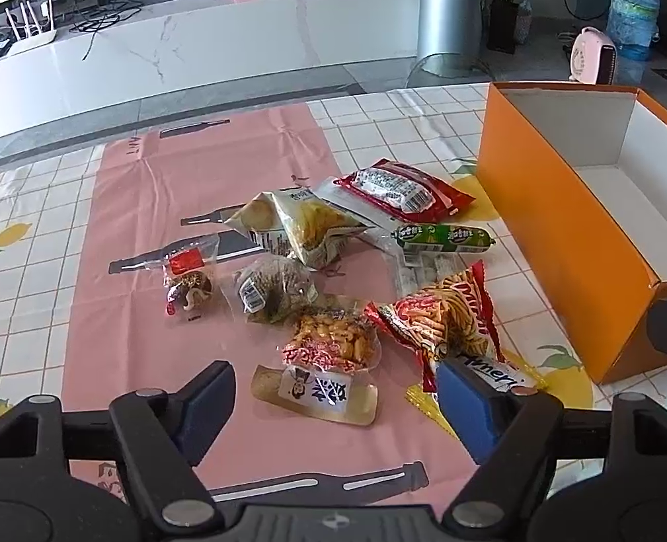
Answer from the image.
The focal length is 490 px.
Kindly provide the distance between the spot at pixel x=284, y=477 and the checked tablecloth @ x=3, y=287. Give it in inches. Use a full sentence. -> From the spot at pixel x=284, y=477 to the checked tablecloth @ x=3, y=287 it is 14.1 inches.
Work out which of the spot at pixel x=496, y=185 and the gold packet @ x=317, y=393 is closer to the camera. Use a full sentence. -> Depth-wise, of the spot at pixel x=496, y=185 and the gold packet @ x=317, y=393, the nearer is the gold packet @ x=317, y=393.
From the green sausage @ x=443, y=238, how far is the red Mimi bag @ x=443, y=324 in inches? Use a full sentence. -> In the real scene, the green sausage @ x=443, y=238 and the red Mimi bag @ x=443, y=324 are separated by 4.6 inches, point to point.
